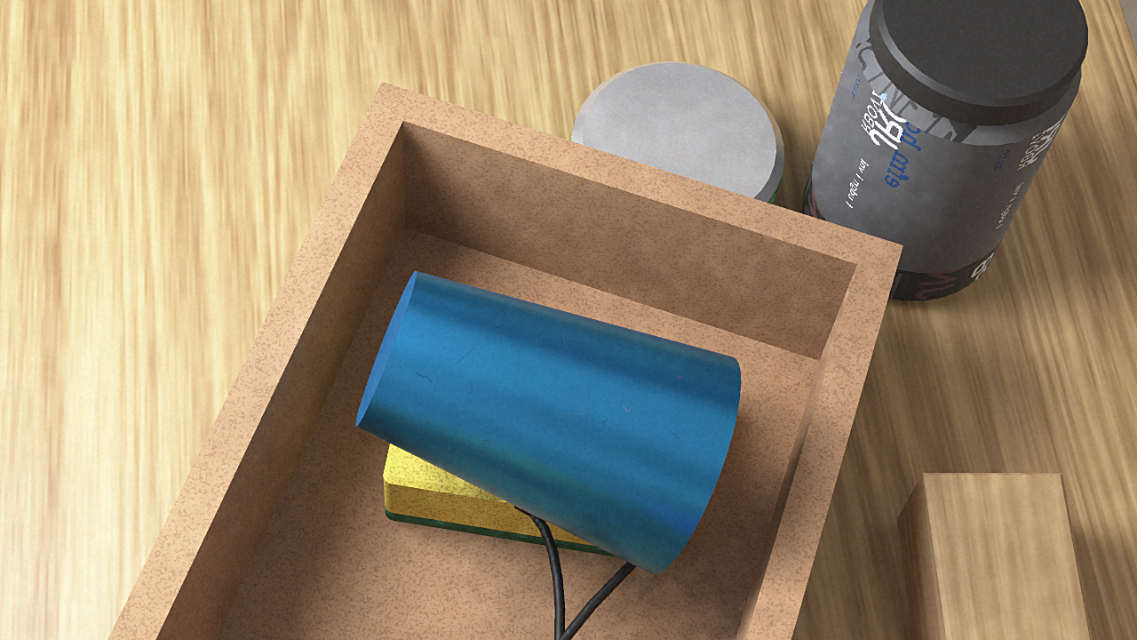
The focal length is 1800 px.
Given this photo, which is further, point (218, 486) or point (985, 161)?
point (985, 161)

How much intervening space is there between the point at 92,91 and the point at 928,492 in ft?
1.24

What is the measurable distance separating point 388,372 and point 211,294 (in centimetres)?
17.3

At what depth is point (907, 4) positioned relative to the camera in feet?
2.06

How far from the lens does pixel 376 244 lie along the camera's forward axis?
68.1 centimetres

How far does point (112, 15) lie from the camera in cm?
76.8

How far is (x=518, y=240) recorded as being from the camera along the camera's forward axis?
702mm

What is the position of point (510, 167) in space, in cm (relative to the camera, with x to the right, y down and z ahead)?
(-2.1, -5.6, 66.2)

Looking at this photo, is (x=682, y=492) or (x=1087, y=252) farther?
(x=1087, y=252)

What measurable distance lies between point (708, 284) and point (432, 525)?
0.454ft

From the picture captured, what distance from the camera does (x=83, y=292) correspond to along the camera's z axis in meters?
0.70

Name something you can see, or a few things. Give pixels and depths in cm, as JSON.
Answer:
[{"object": "cup", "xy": [557, 413], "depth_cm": 55.7}]

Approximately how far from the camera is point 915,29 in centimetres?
62.2

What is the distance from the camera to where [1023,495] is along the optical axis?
2.085ft

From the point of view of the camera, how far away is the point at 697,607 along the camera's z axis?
2.131 feet

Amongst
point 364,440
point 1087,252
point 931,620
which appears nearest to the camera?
point 931,620

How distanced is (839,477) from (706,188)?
0.12 m

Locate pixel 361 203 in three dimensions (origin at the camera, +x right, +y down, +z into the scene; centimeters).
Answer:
(-7.3, -4.1, 64.0)
